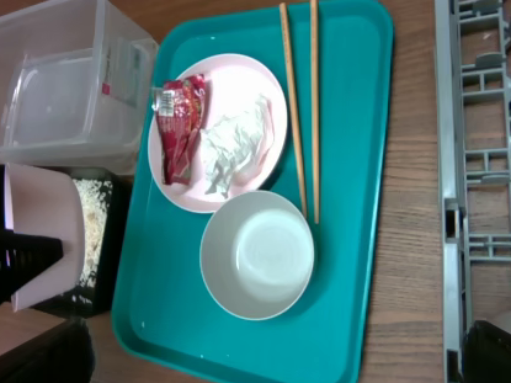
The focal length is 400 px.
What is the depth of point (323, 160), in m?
0.411
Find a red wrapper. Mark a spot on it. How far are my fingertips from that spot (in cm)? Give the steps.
Where the fingertips would meet: pixel (274, 341), depth ~ 9.5 cm
Red wrapper: pixel (179, 104), depth ~ 47.9 cm
Forward = object depth - fingertip depth = 47.9 - 9.5 = 38.4 cm
Right of the fingertips ~ -11.6 cm
Down from the fingertips ~ -14.4 cm
Distance = sqrt(forward**2 + right**2 + down**2) = sqrt(38.4**2 + (-11.6)**2 + (-14.4)**2) = 42.6 cm
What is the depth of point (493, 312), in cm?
32.3
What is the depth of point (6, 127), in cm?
65.0
